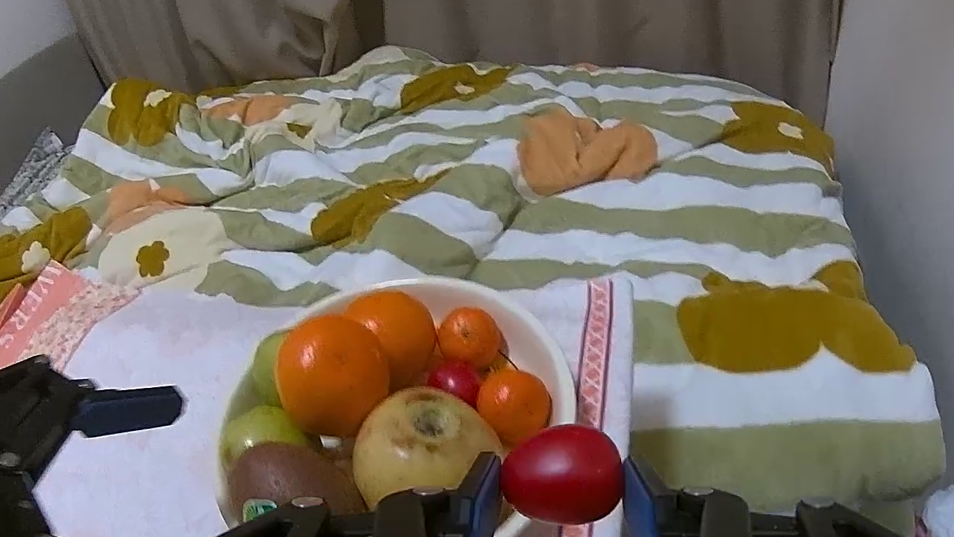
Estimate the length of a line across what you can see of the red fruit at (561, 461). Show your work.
Actual size ≈ 2.5 cm
Opposite edges: (561, 426), (561, 524)
Apparent size = 524 - 426 = 98 px
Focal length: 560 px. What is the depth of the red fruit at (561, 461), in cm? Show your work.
Distance from the camera = focal length · actual size / apparent size = 560 · 2.5 / 98 = 14.3 cm
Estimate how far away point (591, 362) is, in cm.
32.4
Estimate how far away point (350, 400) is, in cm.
24.0
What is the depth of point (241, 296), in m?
0.660
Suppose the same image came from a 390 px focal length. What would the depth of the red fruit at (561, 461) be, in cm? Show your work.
Distance from the camera = focal length · actual size / apparent size = 390 · 2.5 / 98 = 9.9 cm
